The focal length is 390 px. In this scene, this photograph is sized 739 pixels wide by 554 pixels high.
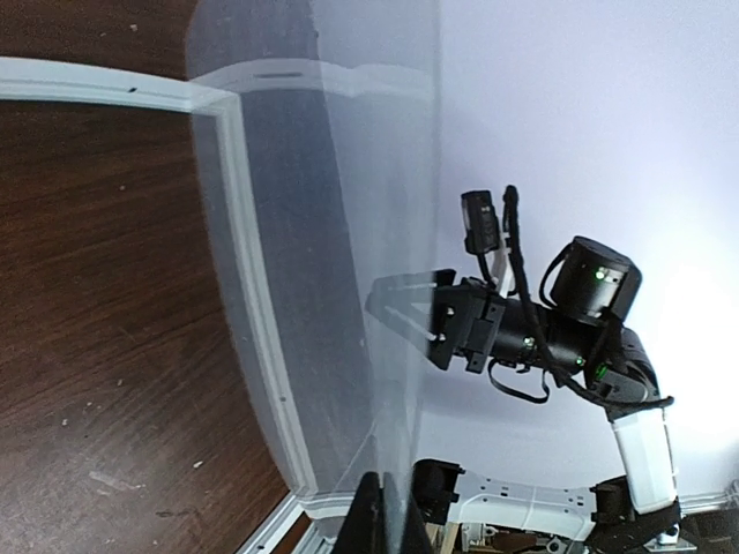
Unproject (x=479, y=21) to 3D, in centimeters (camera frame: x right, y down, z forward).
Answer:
(14.7, -39.3, 46.7)

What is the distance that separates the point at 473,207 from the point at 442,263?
0.937 feet

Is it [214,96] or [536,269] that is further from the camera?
[536,269]

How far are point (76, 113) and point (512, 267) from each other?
0.351 meters

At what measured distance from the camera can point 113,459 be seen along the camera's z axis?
20.3cm

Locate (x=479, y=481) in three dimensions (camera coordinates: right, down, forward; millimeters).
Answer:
(131, 252, 453)

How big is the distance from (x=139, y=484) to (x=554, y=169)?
59.4cm

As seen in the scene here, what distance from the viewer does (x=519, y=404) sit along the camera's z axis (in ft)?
2.047

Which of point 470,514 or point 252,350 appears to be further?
point 470,514

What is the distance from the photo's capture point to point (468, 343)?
0.951 ft

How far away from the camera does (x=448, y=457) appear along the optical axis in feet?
2.313

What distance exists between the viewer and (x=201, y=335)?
29.5 cm

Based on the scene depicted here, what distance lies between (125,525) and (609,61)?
73.6 cm

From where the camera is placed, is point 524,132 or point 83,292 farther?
point 524,132

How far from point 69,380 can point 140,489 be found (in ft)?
0.316

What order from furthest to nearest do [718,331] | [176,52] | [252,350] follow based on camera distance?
[718,331] > [252,350] > [176,52]

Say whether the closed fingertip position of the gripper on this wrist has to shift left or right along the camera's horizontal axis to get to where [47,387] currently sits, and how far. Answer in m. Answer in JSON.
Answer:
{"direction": "left", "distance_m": 0.198}

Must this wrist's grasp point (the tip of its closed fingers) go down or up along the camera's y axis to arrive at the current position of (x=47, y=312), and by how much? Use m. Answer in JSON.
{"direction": "up", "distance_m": 0.039}

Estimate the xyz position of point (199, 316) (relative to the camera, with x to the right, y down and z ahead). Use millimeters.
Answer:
(-148, 23, 295)

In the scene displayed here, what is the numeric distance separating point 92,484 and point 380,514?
231mm

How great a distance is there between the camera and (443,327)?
0.958ft

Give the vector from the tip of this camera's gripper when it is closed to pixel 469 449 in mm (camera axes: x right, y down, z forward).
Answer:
(170, 254, 591)

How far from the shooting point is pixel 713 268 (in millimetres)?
447

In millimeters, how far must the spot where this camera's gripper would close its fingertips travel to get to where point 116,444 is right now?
218

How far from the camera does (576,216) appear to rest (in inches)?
19.92

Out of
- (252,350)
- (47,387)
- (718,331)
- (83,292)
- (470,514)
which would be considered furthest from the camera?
(718,331)

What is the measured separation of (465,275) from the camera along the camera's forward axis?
0.587 meters
